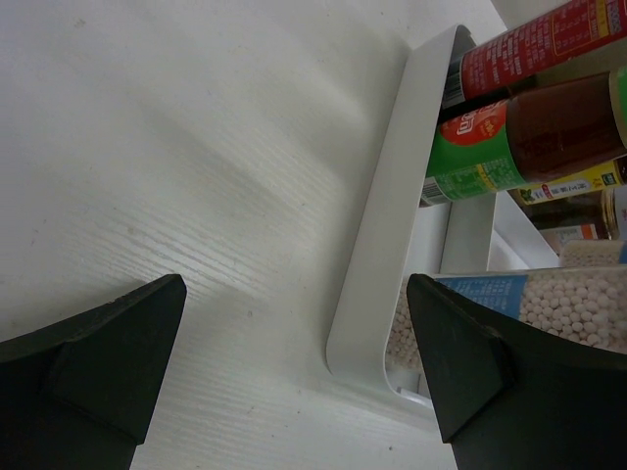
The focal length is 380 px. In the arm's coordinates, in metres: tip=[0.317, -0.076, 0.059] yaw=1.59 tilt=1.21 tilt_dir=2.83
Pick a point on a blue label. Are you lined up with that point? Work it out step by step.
Blue label: at (497, 293)
Going straight down, the gripper lands at: (233, 290)
Gap right in the image: about 0.089 m
Gap up in the image: about -0.003 m
Image right, in the arm's axes = (cos(yaw), sin(yaw)) = (cos(1.59), sin(1.59)) = (-0.019, 1.000)
Image up, in the arm's axes = (-sin(yaw), cos(yaw)) = (-1.000, -0.019)
Move = gap right * image right + gap up * image up = 0.089 * (-0.019, 1.000) + (-0.003) * (-1.000, -0.019) = (0.001, 0.089) m
Goal = tip + move = (0.317, -0.076) + (0.001, 0.089) = (0.318, 0.013) m
Distance to move = sqrt(0.001^2 + 0.089^2) = 0.089 m
Lined up (within 0.02 m)? 0.089 >= 0.02, so no
